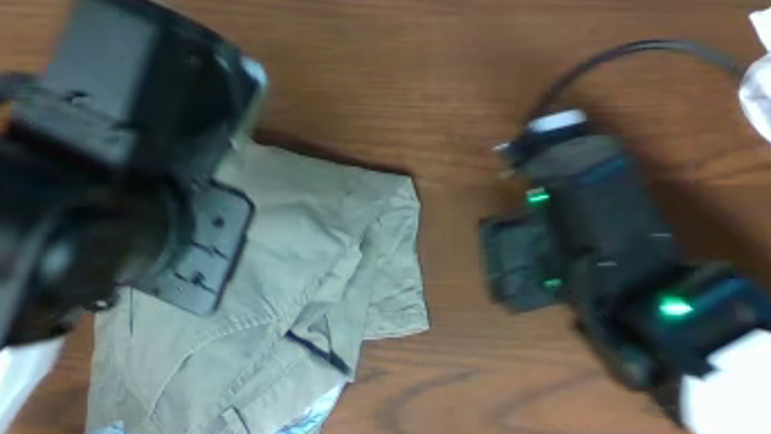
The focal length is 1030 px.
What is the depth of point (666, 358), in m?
0.537
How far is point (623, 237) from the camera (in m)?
0.588
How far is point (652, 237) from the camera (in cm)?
59.3
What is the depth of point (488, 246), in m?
0.732
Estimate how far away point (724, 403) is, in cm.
51.7
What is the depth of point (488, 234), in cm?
73.0
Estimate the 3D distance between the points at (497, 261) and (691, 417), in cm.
21.8
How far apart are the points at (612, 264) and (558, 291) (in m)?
0.090
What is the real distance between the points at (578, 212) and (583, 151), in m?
0.041
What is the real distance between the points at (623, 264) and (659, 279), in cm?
2.7
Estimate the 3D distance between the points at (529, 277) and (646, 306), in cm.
16.2
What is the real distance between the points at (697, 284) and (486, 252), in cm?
19.2
